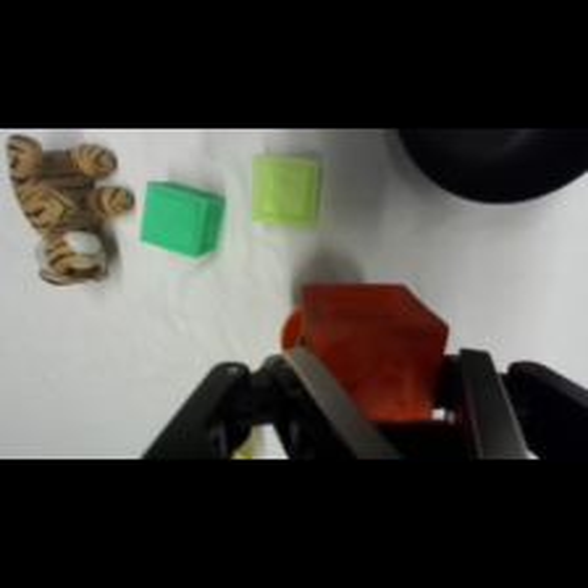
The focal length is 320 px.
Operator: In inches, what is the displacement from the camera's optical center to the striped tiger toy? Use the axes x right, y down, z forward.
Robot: [-7.6, -3.1, 10.5]
